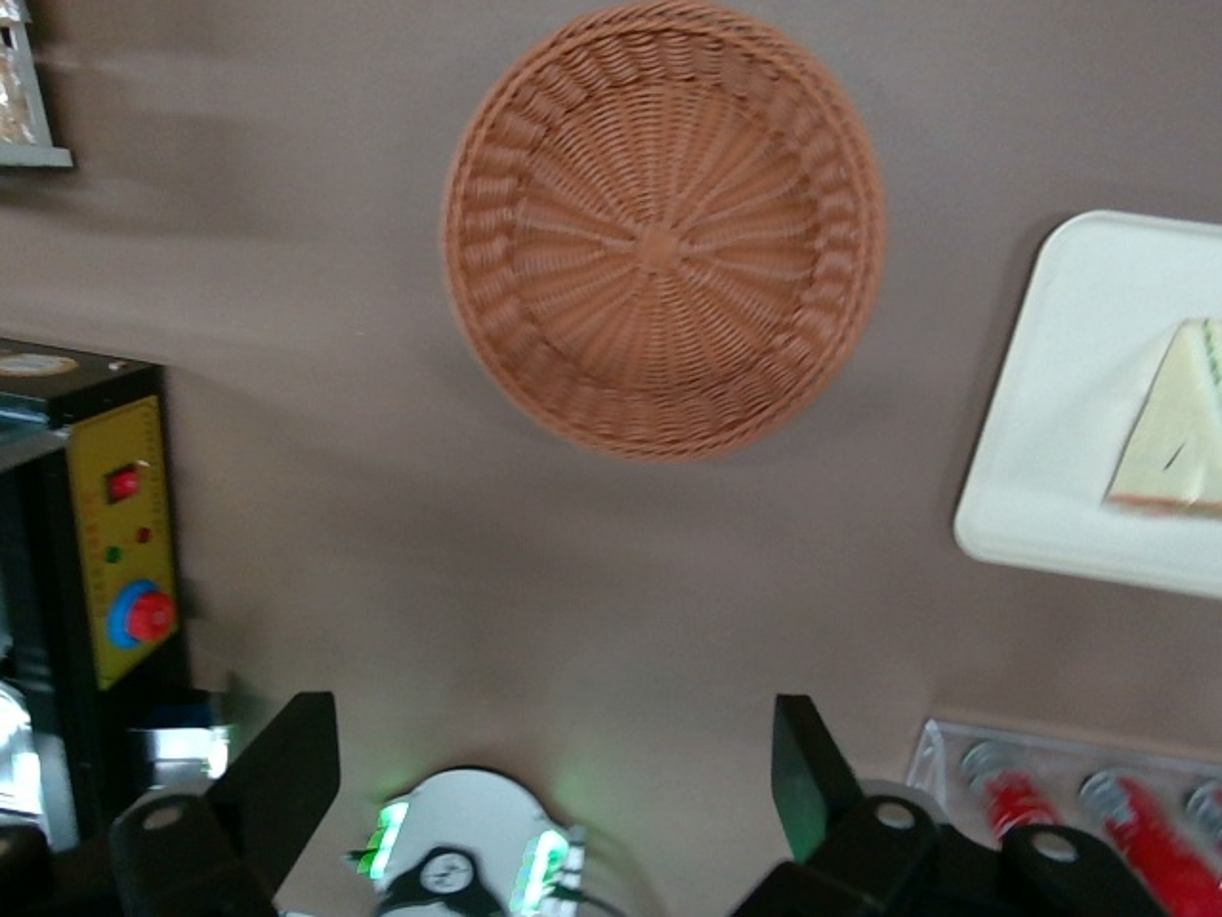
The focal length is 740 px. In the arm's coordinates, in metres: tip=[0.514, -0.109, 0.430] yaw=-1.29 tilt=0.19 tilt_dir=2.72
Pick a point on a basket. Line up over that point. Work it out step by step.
Basket: at (663, 230)
Spot straight below the gripper: (666, 365)
Offset right in the picture: about -0.003 m
Offset up in the picture: about 0.098 m
Picture right, in the arm's axes = (cos(yaw), sin(yaw)) = (cos(-1.29), sin(-1.29)) = (0.277, -0.961)
Picture up, in the arm's axes = (-sin(yaw), cos(yaw)) = (0.961, 0.277)
Move = offset right * picture right + offset up * picture up = -0.003 * (0.277, -0.961) + 0.098 * (0.961, 0.277) = (0.093, 0.030) m
Target = tip + move = (0.514, -0.109) + (0.093, 0.030) = (0.607, -0.079) m
Distance to move = sqrt(0.093^2 + 0.030^2) = 0.098 m
Lined up before moving (within 0.02 m)? 0.098 >= 0.02, so no
